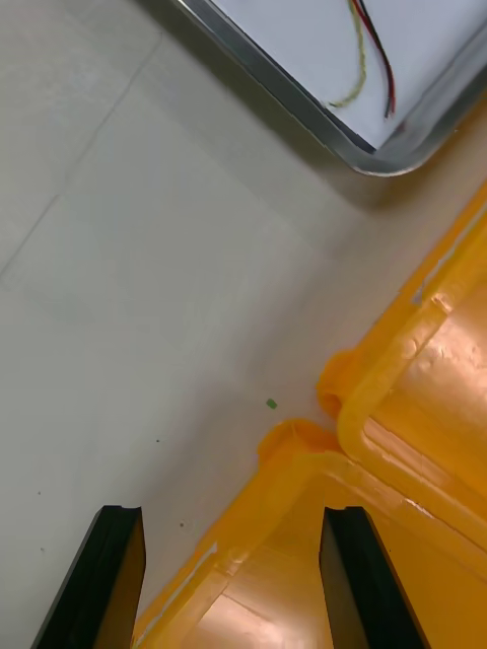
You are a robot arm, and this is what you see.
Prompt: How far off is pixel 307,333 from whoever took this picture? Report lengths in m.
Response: approximately 0.271 meters

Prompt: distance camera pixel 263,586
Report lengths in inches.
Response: approximately 11.8 inches

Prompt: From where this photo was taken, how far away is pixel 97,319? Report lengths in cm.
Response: approximately 25.4 centimeters

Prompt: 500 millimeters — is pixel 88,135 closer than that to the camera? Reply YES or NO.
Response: YES

